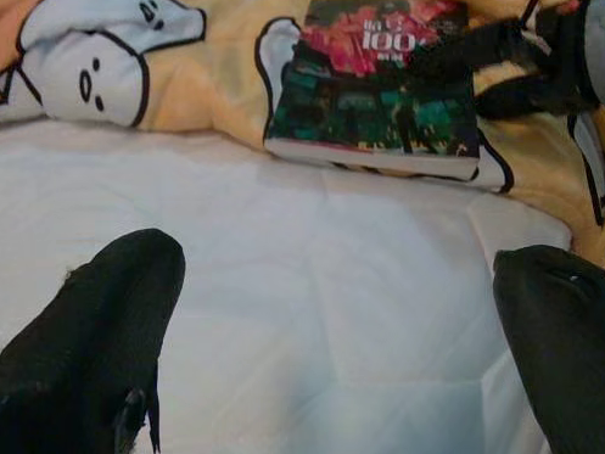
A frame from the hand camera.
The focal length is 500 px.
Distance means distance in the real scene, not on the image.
* **pixel column 459, row 295 ↔ pixel column 391, row 164 distance:** 9.4 centimetres
* **distance camera to pixel column 561, row 132:** 36.1 centimetres
* **depth of pixel column 498, row 281:** 10.2 centimetres
* **pixel column 256, row 450 camera distance:** 24.2 centimetres
* **distance from camera to pixel column 68, row 50:** 37.0 centimetres
* **range to pixel column 381, row 437:** 25.3 centimetres
* **Distance (pixel column 256, row 450, pixel column 381, row 437):** 6.3 centimetres
